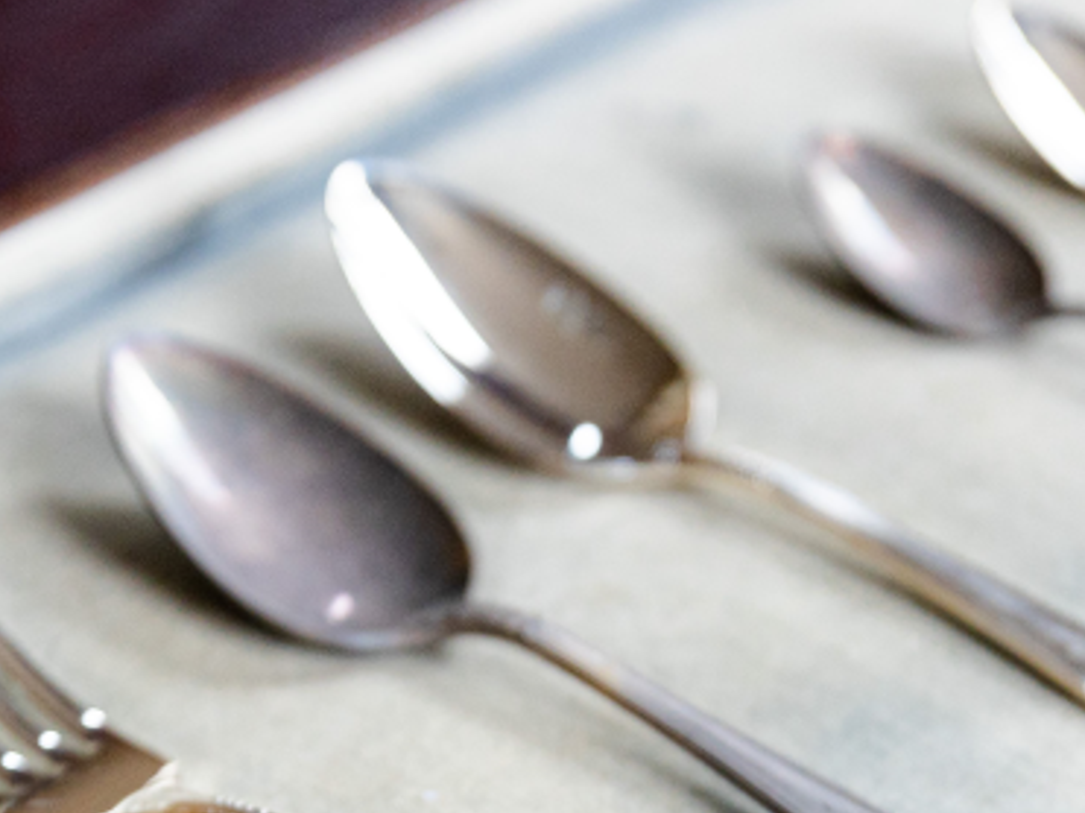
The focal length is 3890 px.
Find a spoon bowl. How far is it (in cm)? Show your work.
Pixel: (510, 331)
Endpoints: (326, 188), (679, 457)
Span in pixels = √((679 − 326)² + (457 − 188)²) = 444 px
Physical span ≈ 6.6 cm
Distance from the camera = focal length × physical span / span in pixels = 3890 × 6.6 / 444 = 57.8 cm
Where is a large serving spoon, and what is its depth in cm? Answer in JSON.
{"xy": [416, 592], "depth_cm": 52.7}
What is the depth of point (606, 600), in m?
0.534
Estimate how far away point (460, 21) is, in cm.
63.8
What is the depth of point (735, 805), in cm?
49.8
